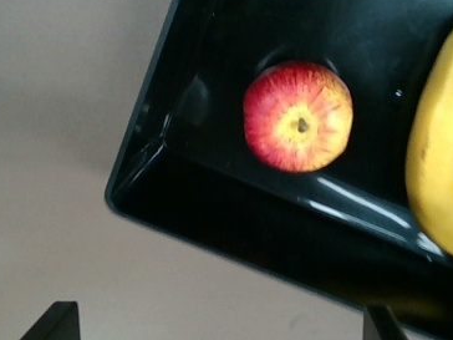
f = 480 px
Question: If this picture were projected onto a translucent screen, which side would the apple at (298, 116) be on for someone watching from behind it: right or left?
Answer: left

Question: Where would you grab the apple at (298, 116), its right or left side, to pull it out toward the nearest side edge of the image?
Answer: right

